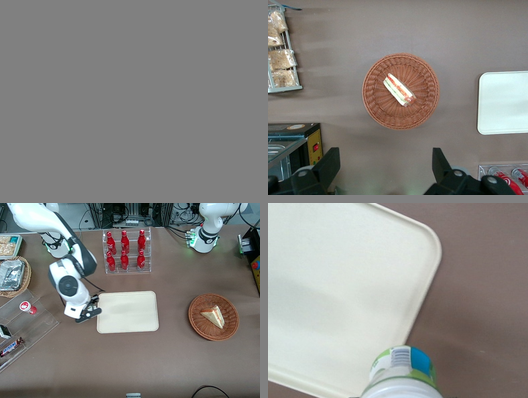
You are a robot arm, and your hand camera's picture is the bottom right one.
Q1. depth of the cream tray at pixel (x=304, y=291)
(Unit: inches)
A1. approx. 13.3 inches

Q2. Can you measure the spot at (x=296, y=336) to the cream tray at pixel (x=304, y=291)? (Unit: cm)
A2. approx. 6.4 centimetres

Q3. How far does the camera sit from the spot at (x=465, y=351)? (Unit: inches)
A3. approx. 13.5 inches

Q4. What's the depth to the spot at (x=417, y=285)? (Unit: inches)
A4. approx. 12.8 inches

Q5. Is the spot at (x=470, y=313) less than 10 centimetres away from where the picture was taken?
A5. no

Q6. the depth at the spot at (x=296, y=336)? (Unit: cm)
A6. approx. 35.3 centimetres

